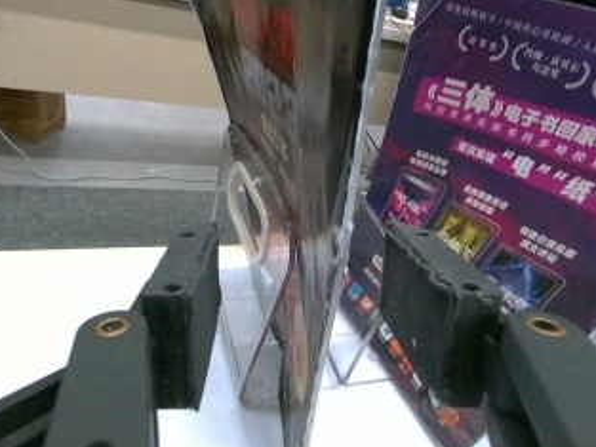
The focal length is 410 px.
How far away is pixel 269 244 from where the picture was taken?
24.0 centimetres

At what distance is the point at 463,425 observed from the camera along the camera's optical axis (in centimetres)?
27.9

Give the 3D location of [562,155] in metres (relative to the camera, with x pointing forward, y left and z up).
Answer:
(0.234, -0.143, 0.037)

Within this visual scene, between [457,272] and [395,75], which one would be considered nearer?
[457,272]

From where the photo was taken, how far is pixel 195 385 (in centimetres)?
7.5

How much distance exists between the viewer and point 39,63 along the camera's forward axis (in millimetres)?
1219

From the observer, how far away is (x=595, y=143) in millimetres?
222

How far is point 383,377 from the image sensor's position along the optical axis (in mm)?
332

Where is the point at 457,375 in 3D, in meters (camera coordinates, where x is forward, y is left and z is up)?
(0.079, -0.030, -0.028)

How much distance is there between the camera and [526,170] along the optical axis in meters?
0.251

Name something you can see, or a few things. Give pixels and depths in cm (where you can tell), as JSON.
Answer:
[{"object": "purple-backed book", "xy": [522, 158], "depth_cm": 25.3}, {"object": "magazine", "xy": [292, 139]}, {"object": "clear book stand", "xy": [250, 282]}]

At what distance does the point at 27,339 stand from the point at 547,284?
0.334 meters

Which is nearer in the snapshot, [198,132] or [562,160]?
[562,160]

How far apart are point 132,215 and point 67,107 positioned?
87.4cm

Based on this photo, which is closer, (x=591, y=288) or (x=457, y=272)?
(x=457, y=272)

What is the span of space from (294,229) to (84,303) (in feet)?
0.678

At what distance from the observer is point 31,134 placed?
1.593 m

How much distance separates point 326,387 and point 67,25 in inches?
52.50
